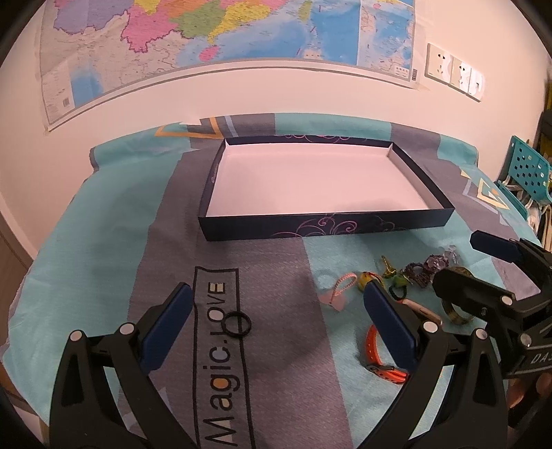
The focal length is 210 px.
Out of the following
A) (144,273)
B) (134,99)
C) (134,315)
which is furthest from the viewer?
(134,99)

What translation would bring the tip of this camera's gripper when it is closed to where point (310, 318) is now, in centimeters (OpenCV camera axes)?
(2.6, 3.8, 1.9)

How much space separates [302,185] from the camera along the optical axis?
26.7 centimetres

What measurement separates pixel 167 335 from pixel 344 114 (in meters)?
0.450

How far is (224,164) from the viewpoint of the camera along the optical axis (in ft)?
0.975

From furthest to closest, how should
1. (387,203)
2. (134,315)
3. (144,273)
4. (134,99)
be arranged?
(134,99)
(387,203)
(144,273)
(134,315)

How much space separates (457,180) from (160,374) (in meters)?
0.531

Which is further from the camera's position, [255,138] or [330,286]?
[255,138]

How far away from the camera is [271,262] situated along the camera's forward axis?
18.7cm

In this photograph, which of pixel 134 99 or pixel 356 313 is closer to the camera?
pixel 356 313

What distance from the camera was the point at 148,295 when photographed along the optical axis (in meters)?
0.156

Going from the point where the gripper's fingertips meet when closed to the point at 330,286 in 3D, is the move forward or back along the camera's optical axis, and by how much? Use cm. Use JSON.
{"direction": "forward", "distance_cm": 3.9}

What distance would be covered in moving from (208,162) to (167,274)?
0.199 metres

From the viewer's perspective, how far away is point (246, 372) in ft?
0.389

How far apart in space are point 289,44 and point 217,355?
0.445 meters

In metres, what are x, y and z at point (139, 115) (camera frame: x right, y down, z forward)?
(-0.287, -0.224, 0.330)

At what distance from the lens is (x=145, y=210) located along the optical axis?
23.4 centimetres

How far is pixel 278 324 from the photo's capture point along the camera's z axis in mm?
146

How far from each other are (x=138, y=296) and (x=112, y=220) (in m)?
0.137

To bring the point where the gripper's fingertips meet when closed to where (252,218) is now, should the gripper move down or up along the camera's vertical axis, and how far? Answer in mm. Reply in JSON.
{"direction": "up", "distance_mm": 39}

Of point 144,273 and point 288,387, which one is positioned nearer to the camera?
point 288,387

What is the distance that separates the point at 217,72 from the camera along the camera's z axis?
0.305 metres

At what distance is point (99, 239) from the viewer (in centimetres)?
19.7

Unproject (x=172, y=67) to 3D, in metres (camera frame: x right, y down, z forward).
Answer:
(-0.196, -0.291, 0.279)

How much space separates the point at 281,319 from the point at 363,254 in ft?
0.332

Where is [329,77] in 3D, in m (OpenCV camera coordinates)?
(0.100, -0.278, 0.327)

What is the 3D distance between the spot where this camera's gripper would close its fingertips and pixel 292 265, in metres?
0.056
